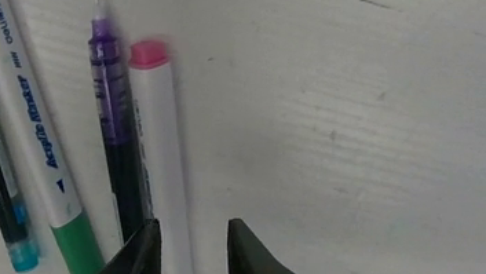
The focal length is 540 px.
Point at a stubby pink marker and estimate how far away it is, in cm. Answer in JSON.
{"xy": [150, 62], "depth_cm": 16.8}
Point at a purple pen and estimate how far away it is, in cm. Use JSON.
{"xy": [108, 69], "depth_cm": 17.0}
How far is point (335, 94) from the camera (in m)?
0.175
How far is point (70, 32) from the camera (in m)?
0.172
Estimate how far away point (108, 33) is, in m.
0.167
